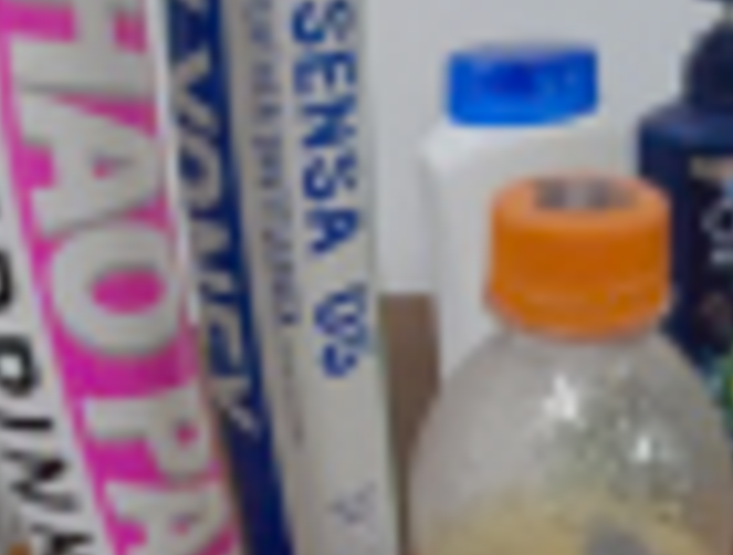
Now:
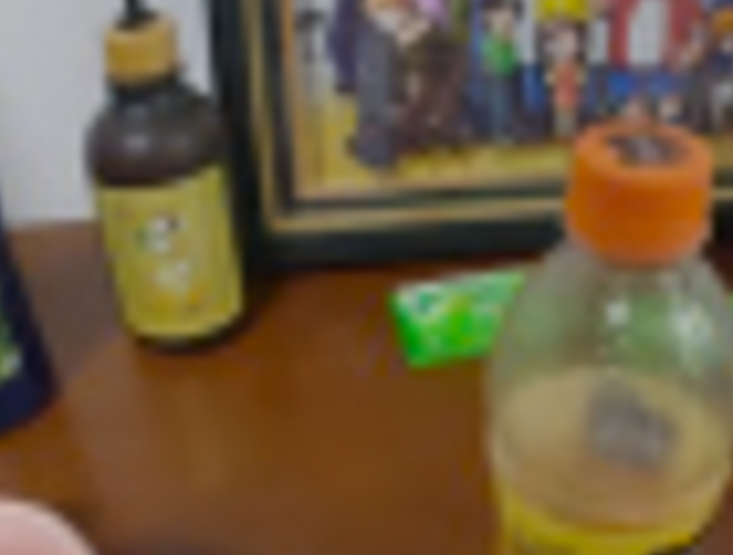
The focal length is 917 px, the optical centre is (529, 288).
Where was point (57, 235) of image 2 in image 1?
hidden
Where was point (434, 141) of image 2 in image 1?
out of view
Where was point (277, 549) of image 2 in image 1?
out of view
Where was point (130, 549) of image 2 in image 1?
out of view
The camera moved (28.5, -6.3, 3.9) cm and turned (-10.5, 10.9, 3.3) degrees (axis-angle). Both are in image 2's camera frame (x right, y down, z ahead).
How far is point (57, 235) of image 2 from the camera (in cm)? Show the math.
Match in image 1: hidden, so can't triangulate
Depth by eye ≈ 56.3 cm
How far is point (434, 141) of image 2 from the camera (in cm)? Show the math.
Match in image 1: out of view, so can't triangulate
Depth by eye ≈ 51.9 cm
